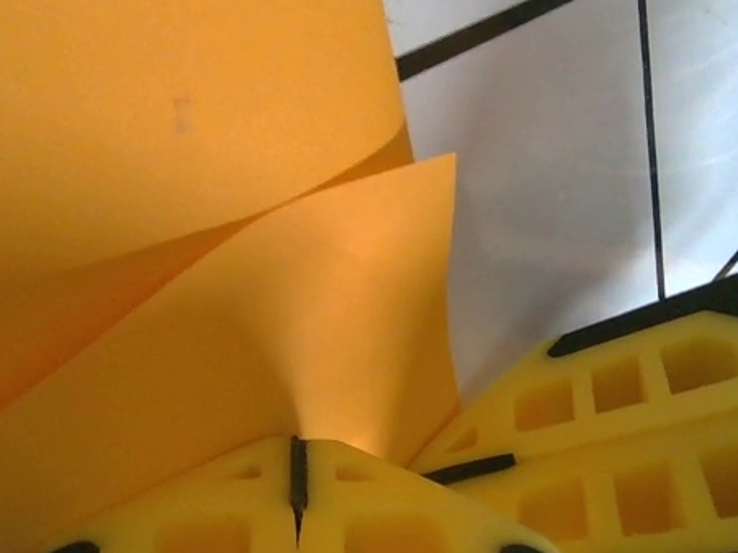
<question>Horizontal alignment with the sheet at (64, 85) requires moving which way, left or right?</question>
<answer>Left</answer>
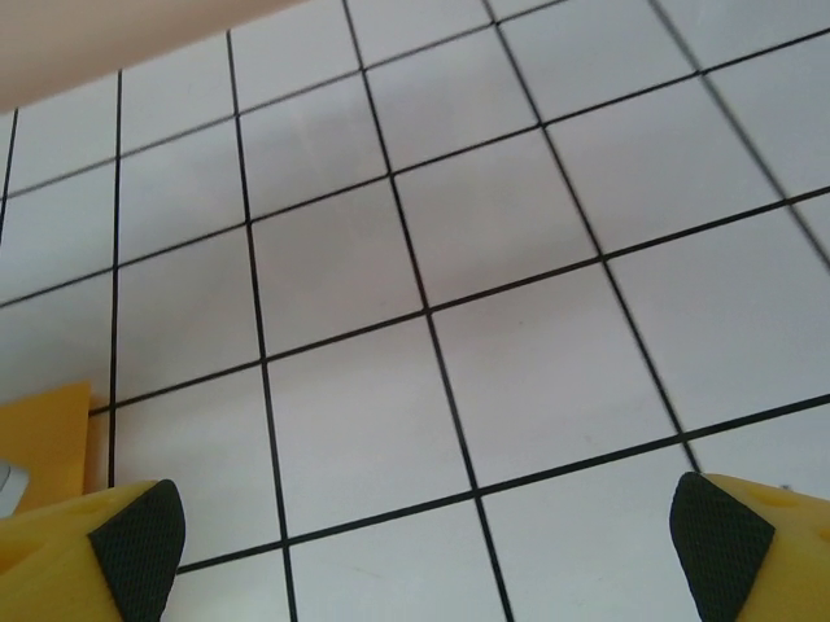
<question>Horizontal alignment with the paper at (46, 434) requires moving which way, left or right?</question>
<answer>Left</answer>
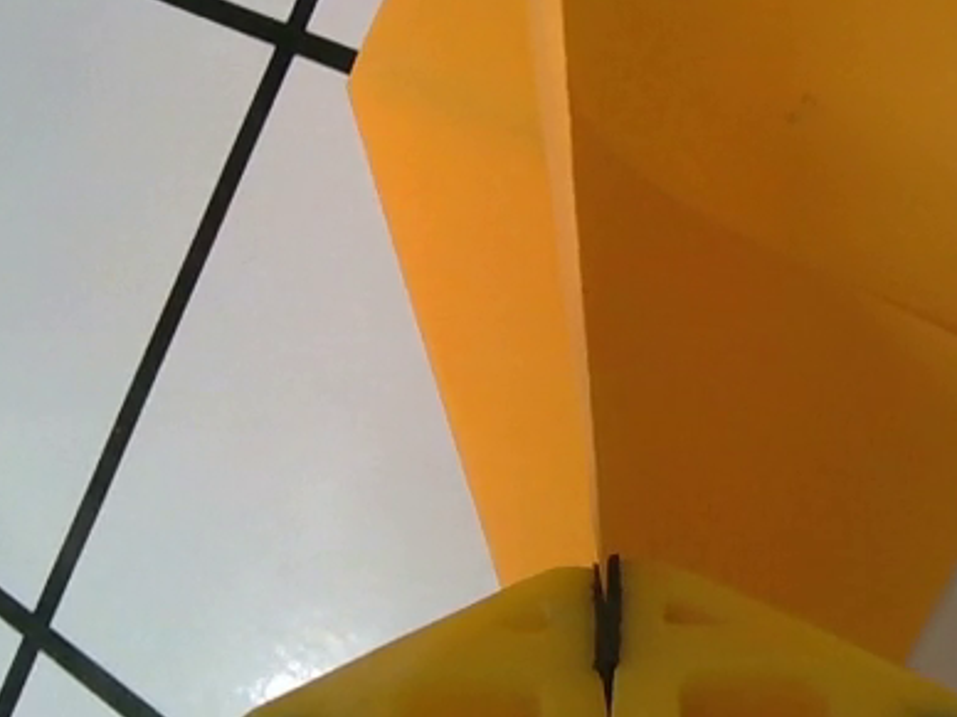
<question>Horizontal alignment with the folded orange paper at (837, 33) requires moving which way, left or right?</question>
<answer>Right</answer>
